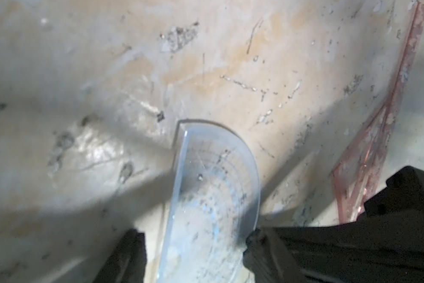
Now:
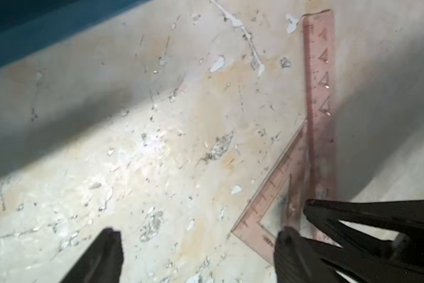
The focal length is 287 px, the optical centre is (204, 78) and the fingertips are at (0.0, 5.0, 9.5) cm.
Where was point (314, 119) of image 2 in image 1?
[398, 82]
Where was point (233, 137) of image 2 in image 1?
[361, 80]
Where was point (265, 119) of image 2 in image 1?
[376, 77]
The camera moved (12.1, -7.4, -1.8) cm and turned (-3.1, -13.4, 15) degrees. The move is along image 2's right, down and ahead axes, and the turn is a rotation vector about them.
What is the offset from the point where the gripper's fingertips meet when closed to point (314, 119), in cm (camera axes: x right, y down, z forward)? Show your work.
In image 1: (398, 82)
Lens distortion: small
Without the rotation = (398, 82) rotated by (3.1, 13.4, -15) degrees = (508, -6)
Parallax in x = 508 - 314 = 194 px
Pixels from centre = 508 - 204 = 304 px
Depth = (focal length * move right - pixels from centre * move ahead) / parallax = (287 * 12.1 - 304 * (-1.8)) / 194 = (3472.7 - (-547.2)) / 194 = 4019.9 / 194 = 20.7 cm
Right of the camera: about 8.0 cm
Down from the camera: about 2.7 cm
From the fingertips = (right, down, depth) - fingertips = (8.0, 2.7, 20.7) - (0.0, 5.0, 9.5) = (8.0, -2.3, 11.2) cm
Is that point where the fingertips would close? no
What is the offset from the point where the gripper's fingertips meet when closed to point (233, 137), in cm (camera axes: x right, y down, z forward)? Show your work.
In image 1: (361, 80)
Lens distortion: small
Without the rotation = (361, 80) rotated by (3.1, 13.4, -15) degrees = (455, 5)
Parallax in x = 455 - 233 = 222 px
Pixels from centre = 455 - 204 = 251 px
Depth = (focal length * move right - pixels from centre * move ahead) / parallax = (287 * 12.1 - 251 * (-1.8)) / 222 = (3472.7 - (-451.8)) / 222 = 3924.5 / 222 = 17.7 cm
Right of the camera: about 1.8 cm
Down from the camera: about 3.4 cm
From the fingertips = (right, down, depth) - fingertips = (1.8, 3.4, 17.7) - (0.0, 5.0, 9.5) = (1.8, -1.6, 8.2) cm
Is that point where the fingertips would close? no
